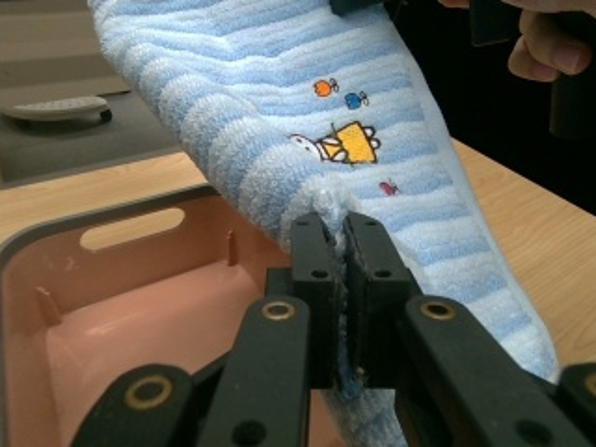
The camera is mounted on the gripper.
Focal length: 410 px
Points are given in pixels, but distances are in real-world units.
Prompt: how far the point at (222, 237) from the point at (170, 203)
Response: 2.5 inches

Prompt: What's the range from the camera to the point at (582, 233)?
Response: 19.2 inches

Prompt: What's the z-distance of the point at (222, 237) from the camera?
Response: 14.9 inches

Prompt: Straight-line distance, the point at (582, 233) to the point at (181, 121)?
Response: 20.2 inches

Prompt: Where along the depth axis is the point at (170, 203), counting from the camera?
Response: 13.2 inches

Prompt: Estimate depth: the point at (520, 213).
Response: 20.2 inches

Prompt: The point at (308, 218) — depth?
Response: 4.2 inches

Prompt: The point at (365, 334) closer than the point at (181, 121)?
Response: yes

